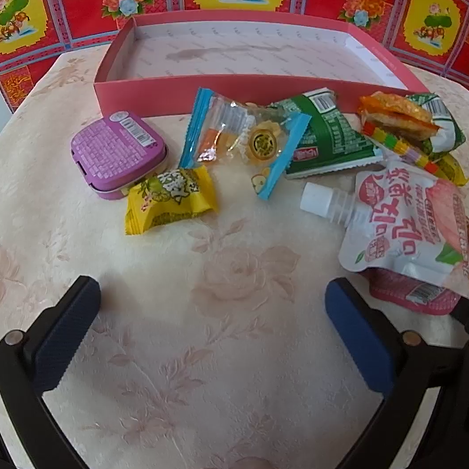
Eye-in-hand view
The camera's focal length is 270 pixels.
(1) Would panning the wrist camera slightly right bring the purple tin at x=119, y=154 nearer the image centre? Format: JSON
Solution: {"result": "no"}
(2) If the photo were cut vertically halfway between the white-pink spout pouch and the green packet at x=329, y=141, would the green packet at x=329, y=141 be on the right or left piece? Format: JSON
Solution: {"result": "left"}
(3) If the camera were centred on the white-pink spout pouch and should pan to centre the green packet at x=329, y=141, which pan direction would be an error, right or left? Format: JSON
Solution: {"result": "right"}
